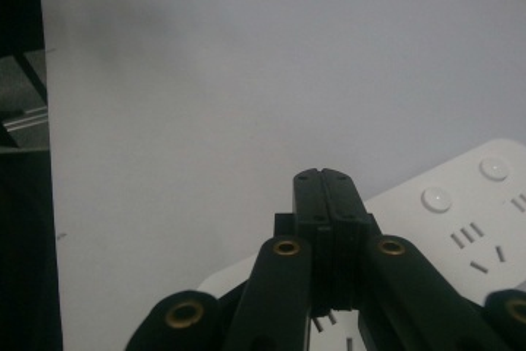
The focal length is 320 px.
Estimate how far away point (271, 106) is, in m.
0.24
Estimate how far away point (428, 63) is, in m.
0.28
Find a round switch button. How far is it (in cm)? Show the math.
Location: (436, 198)
Endpoints: (421, 200), (450, 200)
Size in the image = 450 - 421 = 29 px
Actual size ≈ 1.5 cm
Depth = focal length · actual size / size in the image = 320 · 1.5 / 29 = 16.6 cm
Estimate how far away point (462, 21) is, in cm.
32.0
